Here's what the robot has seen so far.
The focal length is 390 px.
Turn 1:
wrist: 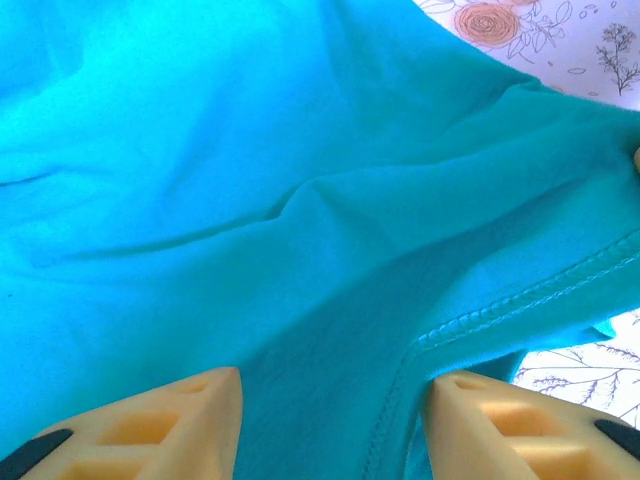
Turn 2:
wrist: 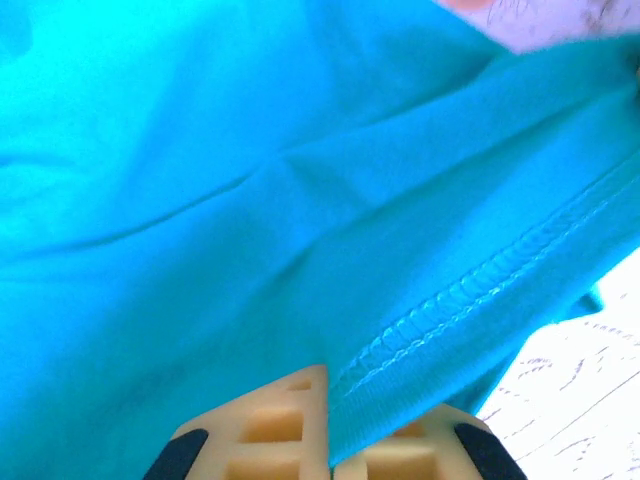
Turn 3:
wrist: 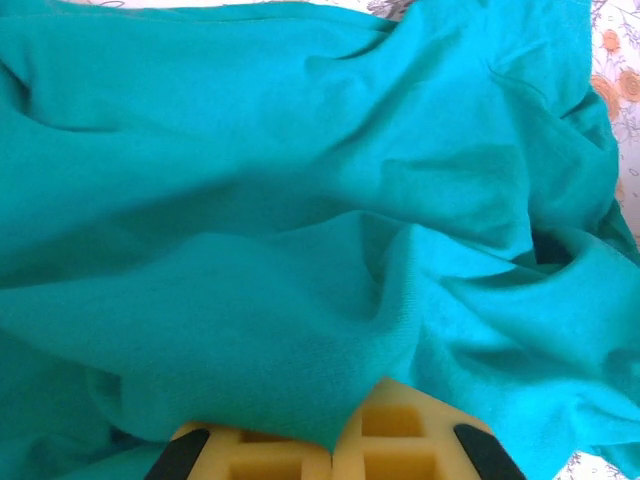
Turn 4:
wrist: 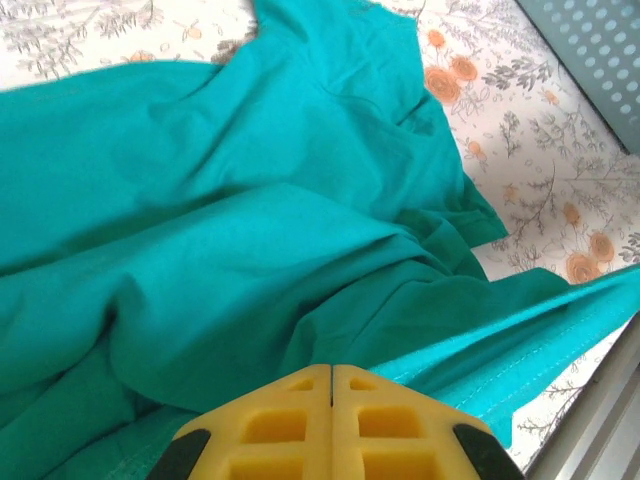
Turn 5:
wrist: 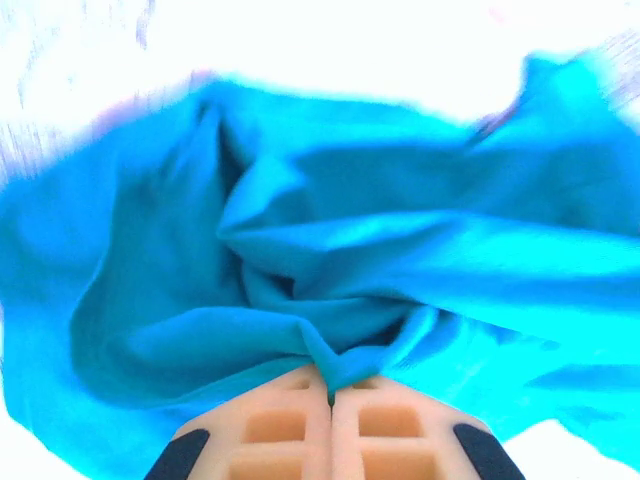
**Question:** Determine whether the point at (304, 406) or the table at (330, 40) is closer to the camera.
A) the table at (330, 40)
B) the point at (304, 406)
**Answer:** B

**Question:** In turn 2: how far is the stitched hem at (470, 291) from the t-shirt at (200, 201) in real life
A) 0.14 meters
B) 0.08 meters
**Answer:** A

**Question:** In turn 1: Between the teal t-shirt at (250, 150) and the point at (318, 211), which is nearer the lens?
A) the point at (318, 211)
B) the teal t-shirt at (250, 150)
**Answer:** A

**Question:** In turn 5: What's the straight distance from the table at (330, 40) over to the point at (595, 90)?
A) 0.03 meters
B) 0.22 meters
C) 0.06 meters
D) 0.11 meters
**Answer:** B

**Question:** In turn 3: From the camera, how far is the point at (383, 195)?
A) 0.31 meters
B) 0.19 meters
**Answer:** B

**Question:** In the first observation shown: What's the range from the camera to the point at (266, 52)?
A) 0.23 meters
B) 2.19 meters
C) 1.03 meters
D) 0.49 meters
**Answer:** A

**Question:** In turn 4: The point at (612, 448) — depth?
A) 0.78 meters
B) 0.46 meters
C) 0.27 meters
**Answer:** C

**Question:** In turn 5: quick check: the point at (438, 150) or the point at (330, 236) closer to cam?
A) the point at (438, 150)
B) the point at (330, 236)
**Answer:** B

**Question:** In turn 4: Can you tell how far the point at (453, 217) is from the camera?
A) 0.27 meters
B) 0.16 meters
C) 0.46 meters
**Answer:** A

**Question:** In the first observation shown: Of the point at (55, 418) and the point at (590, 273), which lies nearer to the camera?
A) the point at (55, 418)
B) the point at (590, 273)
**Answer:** B

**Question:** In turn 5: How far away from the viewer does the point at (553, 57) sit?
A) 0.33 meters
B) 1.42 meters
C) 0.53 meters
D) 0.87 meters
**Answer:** A

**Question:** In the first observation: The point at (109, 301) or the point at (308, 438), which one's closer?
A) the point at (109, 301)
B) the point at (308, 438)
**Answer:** B

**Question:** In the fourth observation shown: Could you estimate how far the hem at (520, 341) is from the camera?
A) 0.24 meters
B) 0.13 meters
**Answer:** B

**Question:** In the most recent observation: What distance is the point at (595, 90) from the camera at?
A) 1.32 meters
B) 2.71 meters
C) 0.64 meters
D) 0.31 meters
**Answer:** D

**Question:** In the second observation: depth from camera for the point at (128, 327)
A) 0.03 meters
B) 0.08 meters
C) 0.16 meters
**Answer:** C

